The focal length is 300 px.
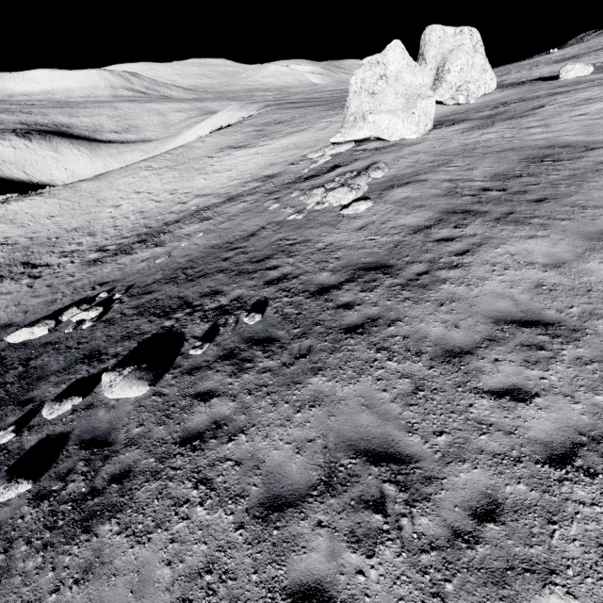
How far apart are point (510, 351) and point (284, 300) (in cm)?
583

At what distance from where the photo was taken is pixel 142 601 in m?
3.88

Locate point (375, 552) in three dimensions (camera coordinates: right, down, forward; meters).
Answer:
(0.91, 3.11, 3.73)

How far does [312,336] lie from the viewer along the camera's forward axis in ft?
24.4

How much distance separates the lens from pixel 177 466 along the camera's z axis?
5352mm

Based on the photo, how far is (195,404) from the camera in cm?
655

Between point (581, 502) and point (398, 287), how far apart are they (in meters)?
5.34

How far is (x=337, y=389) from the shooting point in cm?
587

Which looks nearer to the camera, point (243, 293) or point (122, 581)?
point (122, 581)

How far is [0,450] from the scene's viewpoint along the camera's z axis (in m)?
7.06

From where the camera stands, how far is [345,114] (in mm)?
23688

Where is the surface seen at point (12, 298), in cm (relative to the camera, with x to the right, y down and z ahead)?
(-1808, -21, 1888)

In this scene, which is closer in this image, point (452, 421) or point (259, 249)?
point (452, 421)

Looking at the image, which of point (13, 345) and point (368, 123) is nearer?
point (13, 345)

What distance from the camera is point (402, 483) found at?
428cm

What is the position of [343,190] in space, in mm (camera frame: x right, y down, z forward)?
(2010, -5307, 14453)

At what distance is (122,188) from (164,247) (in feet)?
74.3

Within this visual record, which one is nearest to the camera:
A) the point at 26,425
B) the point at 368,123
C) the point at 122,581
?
the point at 122,581

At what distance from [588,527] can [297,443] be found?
378 centimetres

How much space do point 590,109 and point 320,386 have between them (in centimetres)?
2293

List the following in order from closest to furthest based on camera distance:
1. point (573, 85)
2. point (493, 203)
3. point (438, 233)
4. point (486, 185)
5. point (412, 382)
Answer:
point (412, 382)
point (438, 233)
point (493, 203)
point (486, 185)
point (573, 85)

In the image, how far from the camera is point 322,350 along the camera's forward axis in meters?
6.89

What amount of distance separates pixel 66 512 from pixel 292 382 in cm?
445
